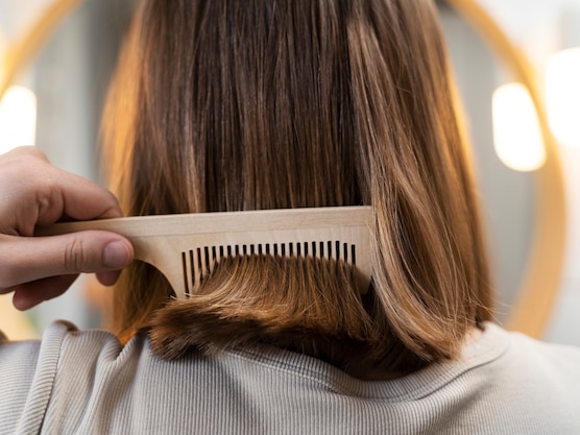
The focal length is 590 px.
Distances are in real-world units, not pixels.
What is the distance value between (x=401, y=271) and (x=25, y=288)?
0.97ft

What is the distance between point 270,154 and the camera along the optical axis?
42 centimetres

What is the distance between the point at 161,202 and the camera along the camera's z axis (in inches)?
18.1

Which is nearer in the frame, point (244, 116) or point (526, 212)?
point (244, 116)

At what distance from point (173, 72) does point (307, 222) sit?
16cm

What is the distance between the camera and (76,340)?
0.38 meters

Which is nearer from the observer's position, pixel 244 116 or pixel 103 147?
pixel 244 116

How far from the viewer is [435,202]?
0.43 m

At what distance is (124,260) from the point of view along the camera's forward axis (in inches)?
15.5

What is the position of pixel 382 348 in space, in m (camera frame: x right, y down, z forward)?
(0.06, 0.09, 0.40)

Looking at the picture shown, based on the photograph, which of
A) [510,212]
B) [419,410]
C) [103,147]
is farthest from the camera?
[510,212]

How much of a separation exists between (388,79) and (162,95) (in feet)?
0.56

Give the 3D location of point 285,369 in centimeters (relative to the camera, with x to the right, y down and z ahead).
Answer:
(0, 9, 37)

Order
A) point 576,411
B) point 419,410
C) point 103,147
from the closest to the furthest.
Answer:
point 419,410 < point 576,411 < point 103,147

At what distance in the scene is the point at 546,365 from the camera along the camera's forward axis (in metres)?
0.49

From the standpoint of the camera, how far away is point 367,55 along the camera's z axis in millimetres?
418

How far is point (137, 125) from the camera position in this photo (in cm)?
47

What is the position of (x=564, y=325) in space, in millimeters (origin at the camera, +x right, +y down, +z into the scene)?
(339, 134, 742)

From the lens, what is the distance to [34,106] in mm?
801

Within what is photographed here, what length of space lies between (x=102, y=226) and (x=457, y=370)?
26cm

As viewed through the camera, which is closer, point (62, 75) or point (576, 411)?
point (576, 411)

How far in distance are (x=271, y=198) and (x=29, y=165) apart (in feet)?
0.56

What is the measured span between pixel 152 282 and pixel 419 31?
29cm
